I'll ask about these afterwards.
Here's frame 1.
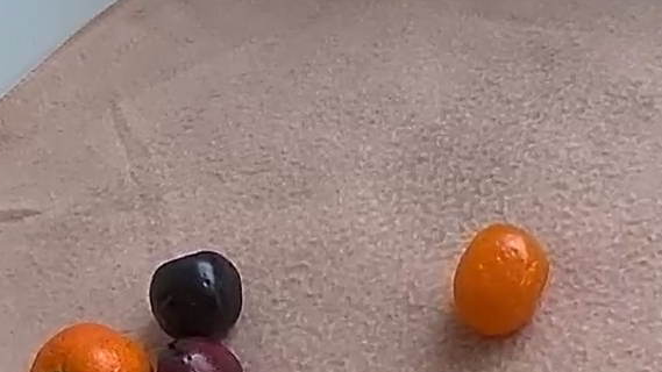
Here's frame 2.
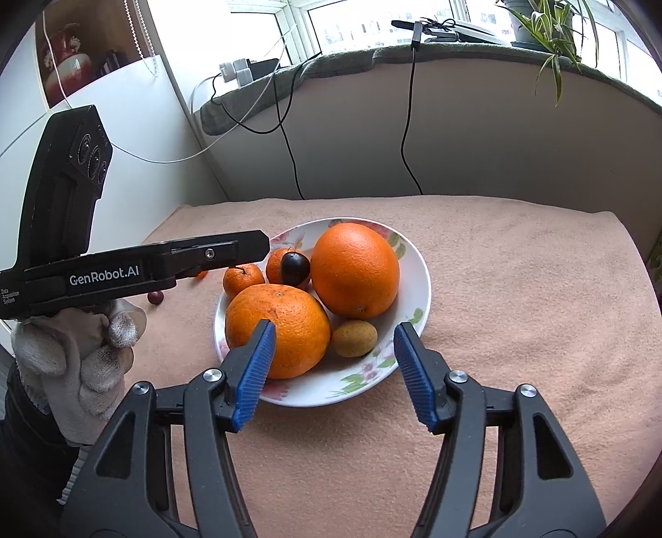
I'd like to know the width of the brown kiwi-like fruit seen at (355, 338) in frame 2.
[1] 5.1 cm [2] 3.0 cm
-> [2]
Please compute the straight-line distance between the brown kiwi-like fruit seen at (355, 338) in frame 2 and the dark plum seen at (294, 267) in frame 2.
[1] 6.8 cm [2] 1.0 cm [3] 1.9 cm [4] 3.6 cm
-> [1]
